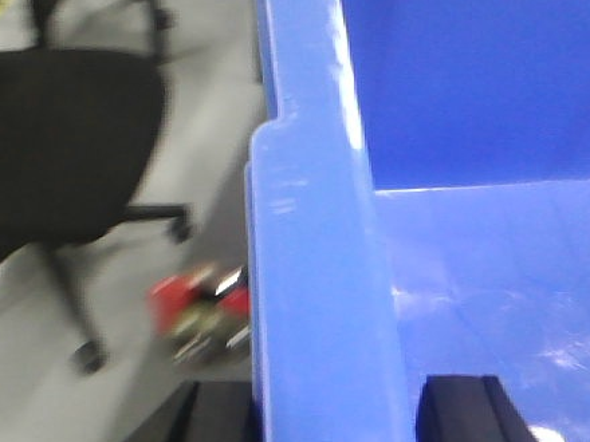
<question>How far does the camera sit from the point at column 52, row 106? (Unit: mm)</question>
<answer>Maybe 1057 millimetres.</answer>
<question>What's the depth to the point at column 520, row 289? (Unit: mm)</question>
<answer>Depth: 298 millimetres.</answer>
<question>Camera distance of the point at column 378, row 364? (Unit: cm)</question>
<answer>Somewhere near 10.6 centimetres.</answer>
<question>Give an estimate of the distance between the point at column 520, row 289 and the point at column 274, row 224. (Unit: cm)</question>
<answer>That's roughly 21.4 centimetres.</answer>
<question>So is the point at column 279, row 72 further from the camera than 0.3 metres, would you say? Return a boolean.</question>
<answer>False</answer>
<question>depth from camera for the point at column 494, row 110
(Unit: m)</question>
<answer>Depth: 0.286 metres.</answer>
